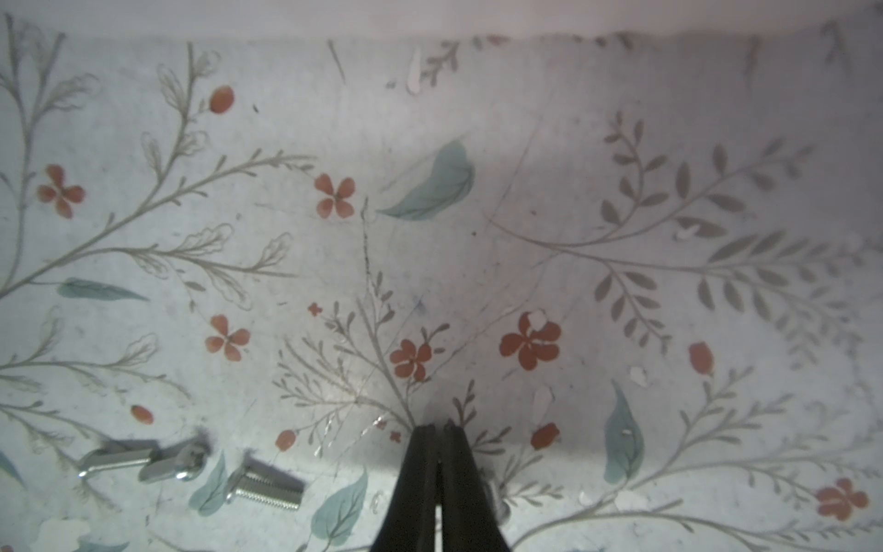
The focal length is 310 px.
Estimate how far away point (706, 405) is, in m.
0.092
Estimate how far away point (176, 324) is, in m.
0.099
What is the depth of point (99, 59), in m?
0.086
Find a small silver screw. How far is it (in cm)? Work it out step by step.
Location: (185, 464)
Opposite edges: (148, 482), (208, 452)
Size in pixels = √((208 − 148)² + (482 − 452)²) = 67 px
True size ≈ 2.2 cm
Depth = focal length × true size / size in pixels = 310 × 2.2 / 67 = 10.2 cm
